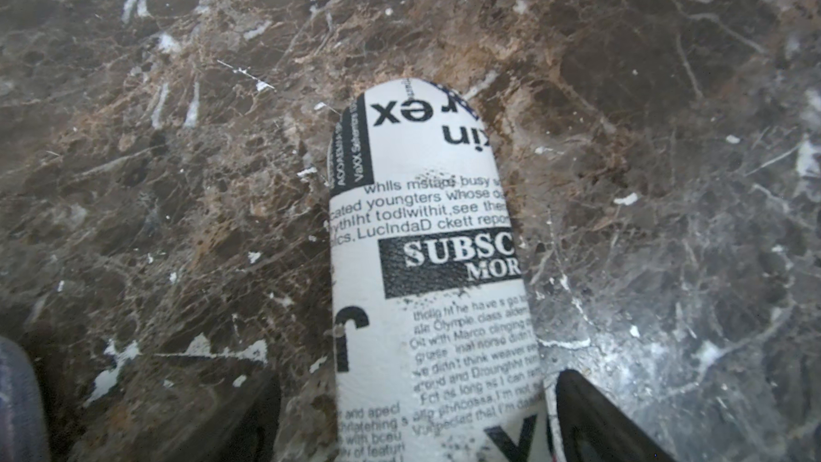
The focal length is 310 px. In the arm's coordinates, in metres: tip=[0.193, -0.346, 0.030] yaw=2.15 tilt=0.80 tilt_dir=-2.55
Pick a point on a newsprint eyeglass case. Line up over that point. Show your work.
Newsprint eyeglass case: at (423, 248)
Spot straight below the gripper: (416, 388)
Offset right in the image ≈ 0.002 m
Offset up in the image ≈ 0.037 m
Image right, in the arm's axes = (cos(yaw), sin(yaw)) = (cos(2.15), sin(2.15)) = (-0.547, 0.837)
Image up, in the arm's axes = (-sin(yaw), cos(yaw)) = (-0.837, -0.547)
Move = offset right × image right + offset up × image up = 0.002 × (-0.547, 0.837) + 0.037 × (-0.837, -0.547) = (-0.032, -0.019) m
New position = tip + move = (0.193, -0.346) + (-0.032, -0.019) = (0.161, -0.365) m
Length of the move = √((-0.032)² + (-0.019)²) = 0.037 m
Lined up to begin with (within 0.02 m)? 0.037 ≥ 0.02, so no
